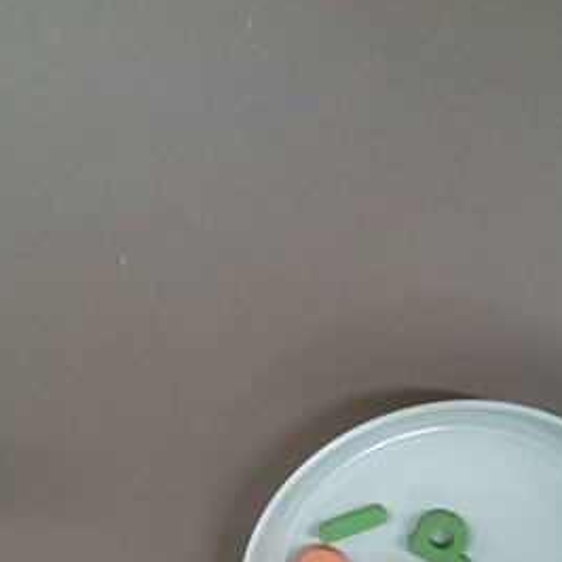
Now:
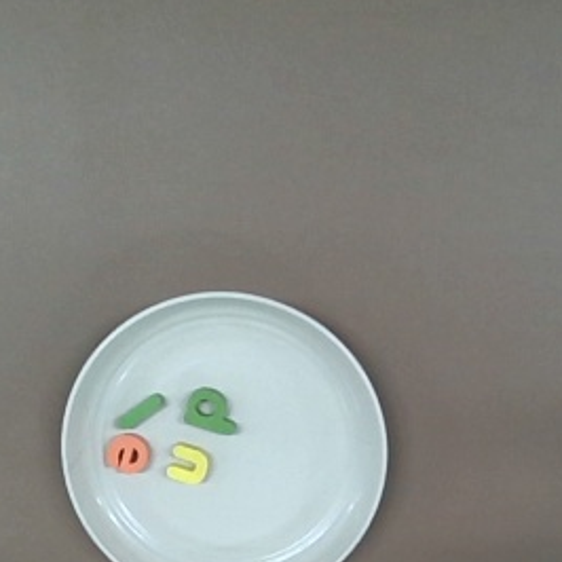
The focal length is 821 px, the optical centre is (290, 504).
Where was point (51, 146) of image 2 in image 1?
[325, 150]
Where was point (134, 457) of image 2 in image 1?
out of view
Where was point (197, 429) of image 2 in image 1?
[419, 560]
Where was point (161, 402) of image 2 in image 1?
[381, 516]
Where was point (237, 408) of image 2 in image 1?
[478, 543]
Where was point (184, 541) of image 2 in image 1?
out of view
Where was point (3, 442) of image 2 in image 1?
[154, 524]
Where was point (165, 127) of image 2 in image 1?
[492, 158]
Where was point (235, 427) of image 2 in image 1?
out of view
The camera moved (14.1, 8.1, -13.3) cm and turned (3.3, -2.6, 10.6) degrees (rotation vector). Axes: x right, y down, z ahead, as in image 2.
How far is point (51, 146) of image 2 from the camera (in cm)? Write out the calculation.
Match in image 1: (325, 150)
Lens distortion: small
With the camera's turn undone = (325, 150) rotated by (-3.3, 2.6, -10.6) degrees = (301, 200)
Disparity in x = 301 - 51 = 250 px
Pixels from centre = 301 - 290 = 11 px
Depth = (focal length * move right - pixels from centre * move ahead) / disparity = (821 * 14.1 - 11 * (-13.3)) / 250 = (11576.1 - (-146.3)) / 250 = 11722.4 / 250 = 46.9 cm
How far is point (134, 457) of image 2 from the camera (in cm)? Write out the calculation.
Match in image 1: out of view, so can't triangulate
Estimated depth ≈ 51.7 cm
